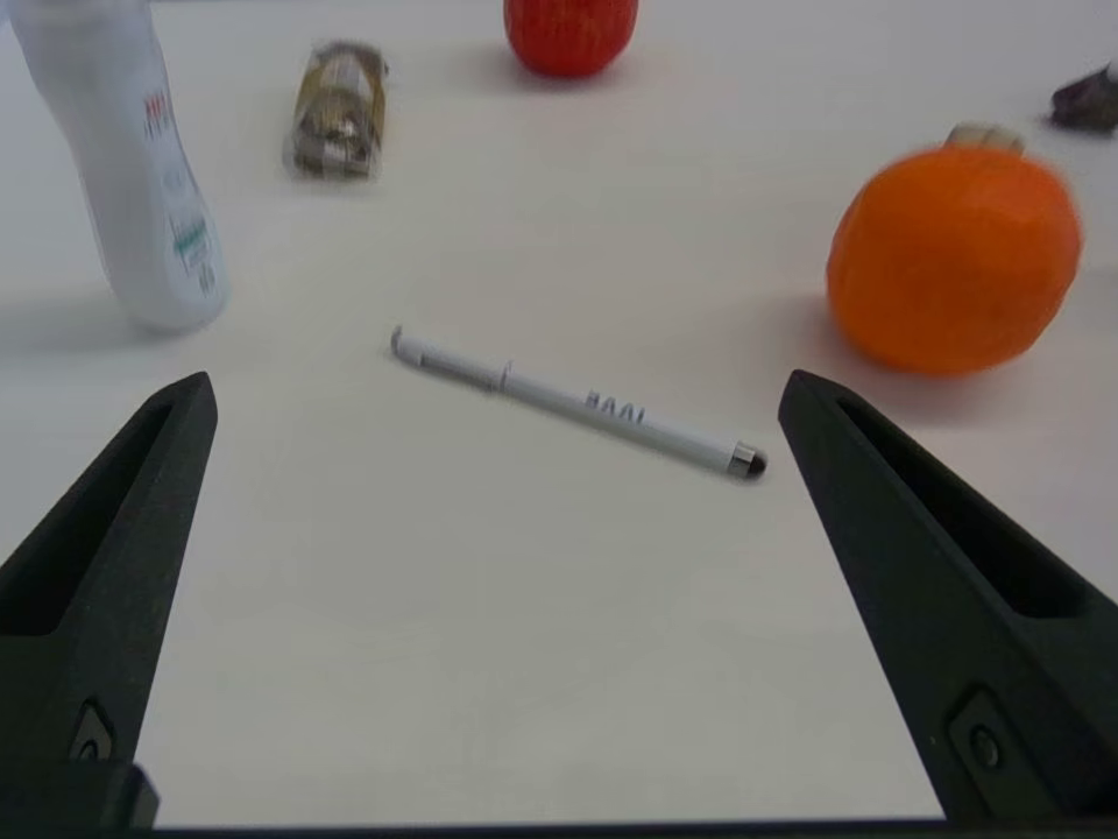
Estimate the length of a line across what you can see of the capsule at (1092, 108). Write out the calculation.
Actual size ≈ 3.4 cm
Endpoints: (1078, 79), (1106, 137)
Apparent size = √((1106 − 1078)² + (137 − 79)²) = 64 px
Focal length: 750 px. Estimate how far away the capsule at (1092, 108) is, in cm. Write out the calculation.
Depth = focal length × actual size / apparent size = 750 × 3.4 / 64 = 39.8 cm
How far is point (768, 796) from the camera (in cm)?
17.6
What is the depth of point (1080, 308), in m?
0.294
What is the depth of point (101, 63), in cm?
21.9
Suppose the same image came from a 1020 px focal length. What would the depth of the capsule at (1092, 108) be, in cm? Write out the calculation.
Depth = focal length × actual size / apparent size = 1020 × 3.4 / 64 = 54.2 cm
